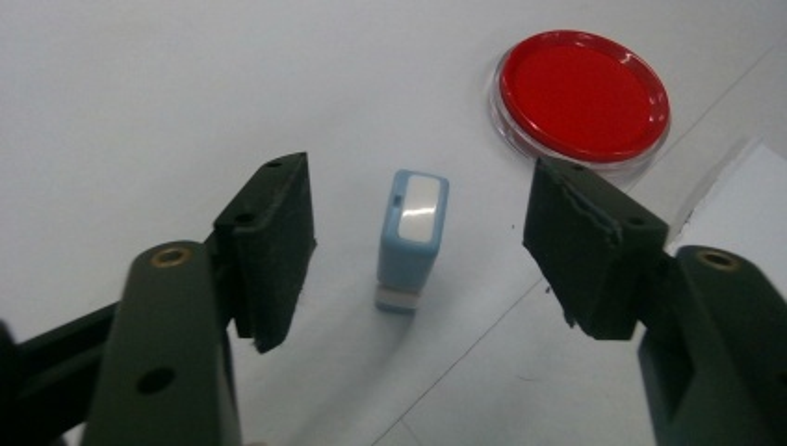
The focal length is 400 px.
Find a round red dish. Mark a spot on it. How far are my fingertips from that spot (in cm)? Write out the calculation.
Where the fingertips would meet: at (411, 205), depth ≈ 10.8 cm
Round red dish: at (583, 93), depth ≈ 18.0 cm
Ahead = object depth − fingertip depth = 18.0 − 10.8 = 7.2 cm
Right of the fingertips ≈ 8.1 cm
Down from the fingertips ≈ -5.4 cm
Straight-line distance = √(ahead² + right² + down²) = √(7.2² + 8.1² + (-5.4)²) = 12.1 cm
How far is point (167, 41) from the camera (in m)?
0.20
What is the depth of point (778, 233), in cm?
16.8
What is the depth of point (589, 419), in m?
0.13
